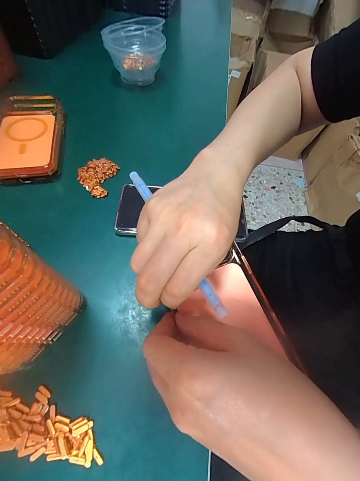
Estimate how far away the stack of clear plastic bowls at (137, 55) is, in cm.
39.1
